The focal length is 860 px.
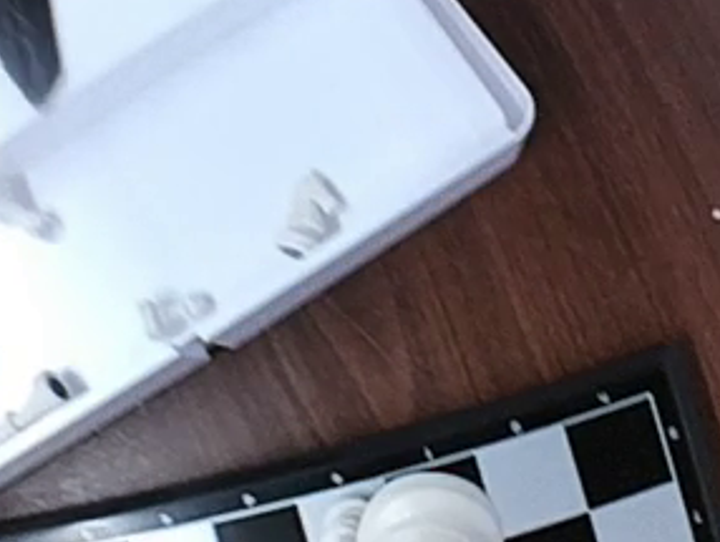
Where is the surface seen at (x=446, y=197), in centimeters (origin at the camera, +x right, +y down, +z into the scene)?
(3.0, -2.5, 29.1)

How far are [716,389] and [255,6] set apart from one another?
226 millimetres

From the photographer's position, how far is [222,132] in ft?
1.053

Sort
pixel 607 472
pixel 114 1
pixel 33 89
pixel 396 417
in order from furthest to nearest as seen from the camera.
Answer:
1. pixel 114 1
2. pixel 396 417
3. pixel 607 472
4. pixel 33 89

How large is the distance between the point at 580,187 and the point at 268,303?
12.3cm

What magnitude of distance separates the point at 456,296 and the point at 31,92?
20.6cm

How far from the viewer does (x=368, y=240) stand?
0.928 feet

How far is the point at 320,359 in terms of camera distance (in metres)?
0.310

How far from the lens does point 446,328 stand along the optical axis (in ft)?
1.010

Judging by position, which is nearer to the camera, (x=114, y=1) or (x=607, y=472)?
(x=607, y=472)

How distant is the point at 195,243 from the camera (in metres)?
0.316

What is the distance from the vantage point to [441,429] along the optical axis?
287 mm

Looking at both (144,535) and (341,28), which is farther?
(341,28)

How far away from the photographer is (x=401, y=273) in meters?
0.312

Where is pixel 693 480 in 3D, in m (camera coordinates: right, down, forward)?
(0.115, 0.075, 0.277)

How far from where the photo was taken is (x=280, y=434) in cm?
30.8

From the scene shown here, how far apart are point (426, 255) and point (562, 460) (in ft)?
0.290

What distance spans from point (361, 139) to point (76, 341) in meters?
0.133

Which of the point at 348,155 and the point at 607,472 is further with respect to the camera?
the point at 348,155

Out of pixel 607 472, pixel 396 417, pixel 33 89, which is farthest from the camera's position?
pixel 396 417

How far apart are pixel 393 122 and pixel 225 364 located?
0.109 meters

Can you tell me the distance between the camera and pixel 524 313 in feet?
1.004

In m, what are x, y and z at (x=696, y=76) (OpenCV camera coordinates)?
(0.132, -0.074, 0.311)
